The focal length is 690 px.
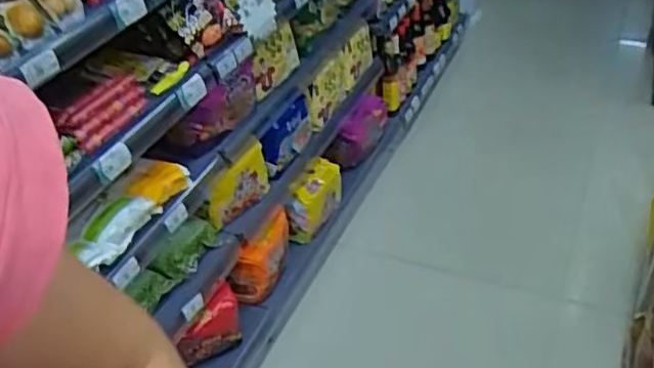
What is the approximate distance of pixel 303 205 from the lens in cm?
167.5

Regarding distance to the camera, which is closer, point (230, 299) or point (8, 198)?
point (8, 198)

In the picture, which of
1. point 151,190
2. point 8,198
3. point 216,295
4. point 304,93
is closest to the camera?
point 8,198

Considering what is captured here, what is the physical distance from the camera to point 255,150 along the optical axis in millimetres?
1468

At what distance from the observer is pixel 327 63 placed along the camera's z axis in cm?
166.7

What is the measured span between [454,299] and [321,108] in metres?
0.624

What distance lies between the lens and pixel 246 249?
1.507 m

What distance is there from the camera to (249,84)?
136.4 centimetres

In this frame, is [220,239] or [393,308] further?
[393,308]

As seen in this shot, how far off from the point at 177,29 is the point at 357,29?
2.248ft

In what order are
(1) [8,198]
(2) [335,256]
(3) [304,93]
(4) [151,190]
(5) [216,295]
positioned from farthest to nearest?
1. (2) [335,256]
2. (3) [304,93]
3. (5) [216,295]
4. (4) [151,190]
5. (1) [8,198]

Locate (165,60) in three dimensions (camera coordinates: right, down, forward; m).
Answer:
(-0.280, -0.213, 1.195)

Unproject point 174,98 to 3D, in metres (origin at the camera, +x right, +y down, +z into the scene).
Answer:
(-0.259, -0.144, 1.171)

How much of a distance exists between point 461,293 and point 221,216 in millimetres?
713

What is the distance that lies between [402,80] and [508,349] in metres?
0.808

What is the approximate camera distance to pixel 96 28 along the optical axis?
1.007 metres

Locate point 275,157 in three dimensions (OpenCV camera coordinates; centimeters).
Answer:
(-11.5, -6.0, 155.5)

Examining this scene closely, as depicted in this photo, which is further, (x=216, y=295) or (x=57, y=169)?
(x=216, y=295)

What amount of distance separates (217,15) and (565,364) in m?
1.197

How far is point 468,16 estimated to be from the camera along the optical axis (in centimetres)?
234.8

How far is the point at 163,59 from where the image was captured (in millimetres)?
1199

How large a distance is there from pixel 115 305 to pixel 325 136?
1.436 m

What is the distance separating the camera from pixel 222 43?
122.3cm
